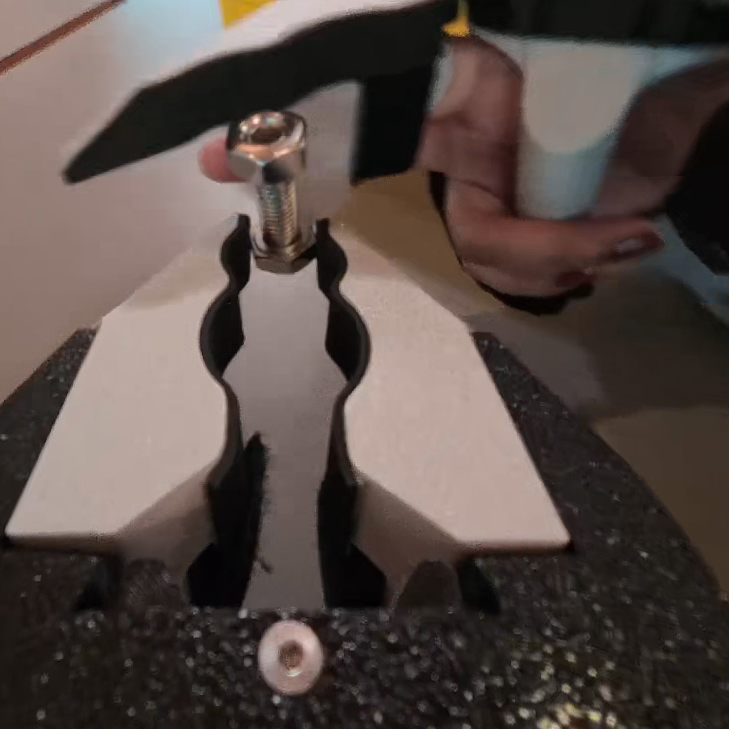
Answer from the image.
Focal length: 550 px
What distance is the nut near x=278, y=257 from the camera at in centimeters? Round it. Just the number.
=> 13
How much further away from here is the point at x=654, y=92 than the bolt near x=271, y=185 in centimeters? Round it. Just the number.
=> 3
What distance separates the point at x=306, y=1 from the camera in centimeters? Round it. Just the number.
=> 12
The point at x=24, y=461 vs the point at x=698, y=528: is the first one farther from the camera? (Y/N)
=> N
I'd like the distance from the camera to the point at x=635, y=53. Give it in centimeters. Round it. Just the number.
=> 12
